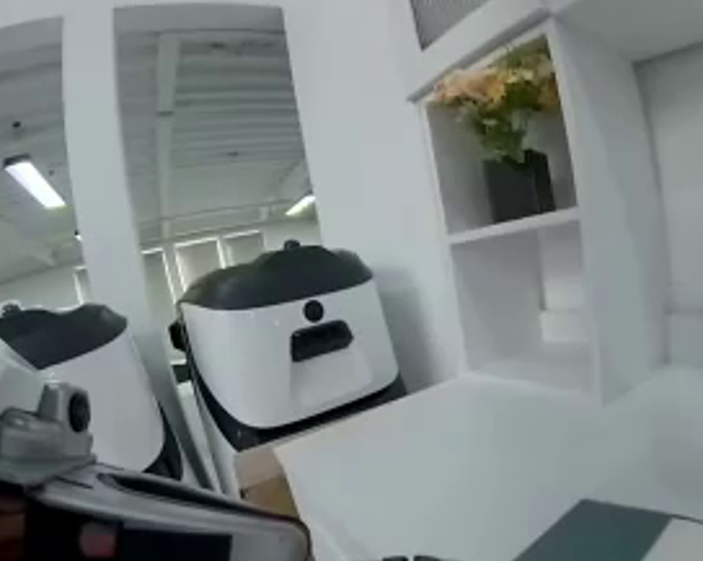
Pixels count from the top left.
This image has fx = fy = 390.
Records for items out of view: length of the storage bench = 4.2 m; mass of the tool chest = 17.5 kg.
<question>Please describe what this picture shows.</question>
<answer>The picture shows a tilted view of a white interior with shelving, a pale flat surface, two rounded black-and-white machines or containers, and part of a grey device in the lower left corner.</answer>
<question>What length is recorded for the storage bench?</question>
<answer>The recorded length of the storage bench is 4.2 m.</answer>
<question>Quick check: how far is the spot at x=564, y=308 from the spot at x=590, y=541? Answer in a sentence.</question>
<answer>The vector from the spot at x=564, y=308 to the spot at x=590, y=541 has a length of 59.2 cm.</answer>
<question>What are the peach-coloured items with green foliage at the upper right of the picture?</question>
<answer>Flowers.</answer>
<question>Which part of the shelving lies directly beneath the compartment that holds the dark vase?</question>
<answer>An open white compartment lies directly beneath it.</answer>
